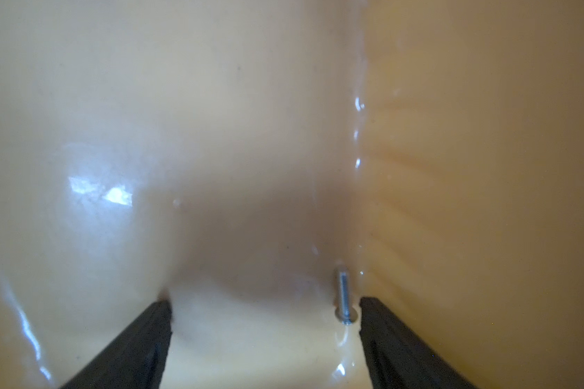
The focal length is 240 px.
If the hand keeps moving straight where it points, how far until the fingertips are level with the tiny silvery-grey metal screw at 347,314? Use a full sentence.
The along-axis distance from the fingertips to the tiny silvery-grey metal screw at 347,314 works out to 10 mm.
Does the tiny silvery-grey metal screw at 347,314 appear on the right-hand side relative to the gripper? (yes/no)
Yes
In the robot's wrist image, does the tool tip move up or down to aim at the tiny silvery-grey metal screw at 347,314? Use a full sentence.
Aiming the end effector at the tiny silvery-grey metal screw at 347,314 requires, in the camera image, a move down.
